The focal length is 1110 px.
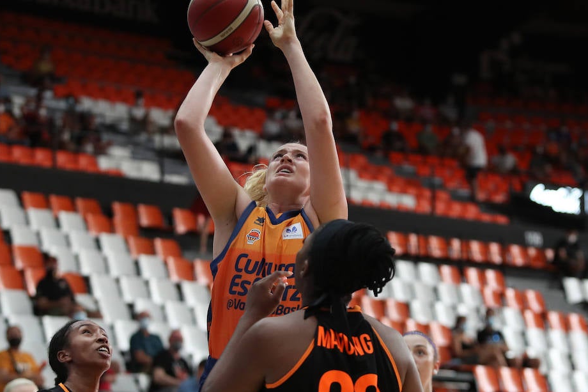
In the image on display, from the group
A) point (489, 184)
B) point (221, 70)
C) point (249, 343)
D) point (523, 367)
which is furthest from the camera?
point (489, 184)

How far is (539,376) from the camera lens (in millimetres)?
14420

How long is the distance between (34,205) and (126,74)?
7.28 metres

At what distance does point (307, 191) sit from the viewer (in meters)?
4.09

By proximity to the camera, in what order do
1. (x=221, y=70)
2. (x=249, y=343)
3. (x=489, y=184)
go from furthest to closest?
(x=489, y=184)
(x=221, y=70)
(x=249, y=343)

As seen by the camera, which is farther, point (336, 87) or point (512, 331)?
point (336, 87)

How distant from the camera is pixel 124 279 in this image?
13327mm

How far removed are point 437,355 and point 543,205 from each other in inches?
556

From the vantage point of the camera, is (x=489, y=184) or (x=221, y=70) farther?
(x=489, y=184)

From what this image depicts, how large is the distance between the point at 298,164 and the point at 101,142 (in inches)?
513

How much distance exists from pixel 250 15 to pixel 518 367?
11149mm

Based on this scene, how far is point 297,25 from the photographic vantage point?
23.0 m

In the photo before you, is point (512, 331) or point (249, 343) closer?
point (249, 343)

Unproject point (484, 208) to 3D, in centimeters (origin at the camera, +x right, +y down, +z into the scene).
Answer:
(350, 22, 2026)

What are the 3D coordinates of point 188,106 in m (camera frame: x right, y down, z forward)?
(-0.37, -0.32, 3.94)

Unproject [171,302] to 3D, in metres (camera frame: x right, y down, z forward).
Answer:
(-1.45, 1.26, 13.20)

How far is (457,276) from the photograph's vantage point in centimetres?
1688

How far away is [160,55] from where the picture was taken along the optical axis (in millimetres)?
22793

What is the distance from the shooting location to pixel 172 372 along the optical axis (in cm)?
1138

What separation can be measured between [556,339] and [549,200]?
195 inches

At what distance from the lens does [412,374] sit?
303 centimetres

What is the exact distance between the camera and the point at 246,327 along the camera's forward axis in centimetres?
301

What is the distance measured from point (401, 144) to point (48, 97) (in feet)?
23.5
